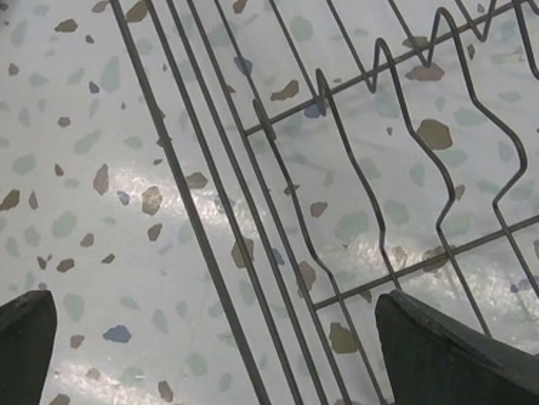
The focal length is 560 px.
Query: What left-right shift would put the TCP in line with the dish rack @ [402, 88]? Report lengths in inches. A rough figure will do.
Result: The sideways correction needed to align the end effector with the dish rack @ [402, 88] is 4 inches to the right.
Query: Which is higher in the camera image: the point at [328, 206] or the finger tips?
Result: In the camera image, the point at [328, 206] appears higher than the finger tips.
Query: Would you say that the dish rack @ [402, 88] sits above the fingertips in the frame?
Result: Yes.
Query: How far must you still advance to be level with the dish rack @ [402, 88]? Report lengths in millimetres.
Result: For the fingertips to be even with the dish rack @ [402, 88], the arm must advance 195 millimetres.
